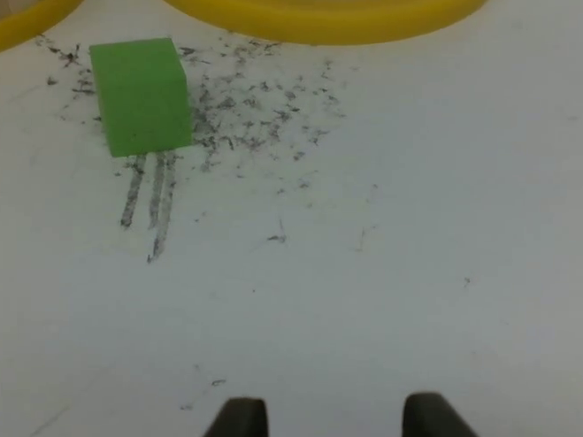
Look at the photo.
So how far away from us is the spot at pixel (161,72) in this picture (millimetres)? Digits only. 331
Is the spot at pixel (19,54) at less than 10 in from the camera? No.
